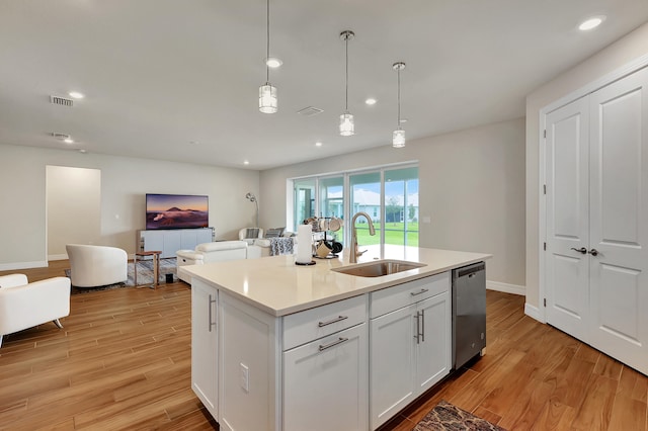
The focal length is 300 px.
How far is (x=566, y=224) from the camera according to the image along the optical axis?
10.3 ft

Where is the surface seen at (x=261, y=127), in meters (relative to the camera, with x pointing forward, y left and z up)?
(5.01, 1.05, 1.47)

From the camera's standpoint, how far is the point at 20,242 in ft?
20.9

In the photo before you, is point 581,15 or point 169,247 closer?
point 581,15

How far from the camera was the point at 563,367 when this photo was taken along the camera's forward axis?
249 centimetres

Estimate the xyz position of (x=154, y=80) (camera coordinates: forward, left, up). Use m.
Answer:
(3.17, 1.80, 1.44)

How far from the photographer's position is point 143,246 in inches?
298

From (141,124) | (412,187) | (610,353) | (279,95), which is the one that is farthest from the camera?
(412,187)

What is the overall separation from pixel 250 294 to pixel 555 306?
352 cm

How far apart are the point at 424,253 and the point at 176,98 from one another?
3.43 m

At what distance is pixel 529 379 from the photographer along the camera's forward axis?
91.0 inches

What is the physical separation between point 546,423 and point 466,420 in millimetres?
486

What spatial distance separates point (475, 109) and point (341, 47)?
2513mm

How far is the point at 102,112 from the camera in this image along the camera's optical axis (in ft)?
13.8

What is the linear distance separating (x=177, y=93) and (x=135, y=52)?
927 millimetres

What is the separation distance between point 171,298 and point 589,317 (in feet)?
16.6

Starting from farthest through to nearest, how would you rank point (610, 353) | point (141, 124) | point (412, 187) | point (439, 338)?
point (412, 187) → point (141, 124) → point (610, 353) → point (439, 338)

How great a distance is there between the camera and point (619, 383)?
2.25m

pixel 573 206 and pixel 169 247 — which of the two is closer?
pixel 573 206

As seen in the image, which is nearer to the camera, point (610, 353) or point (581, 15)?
point (581, 15)

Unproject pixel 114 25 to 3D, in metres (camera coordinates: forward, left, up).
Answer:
(2.24, 1.57, 1.43)

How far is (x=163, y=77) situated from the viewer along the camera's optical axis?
10.2 ft

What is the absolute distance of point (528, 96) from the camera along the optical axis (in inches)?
145
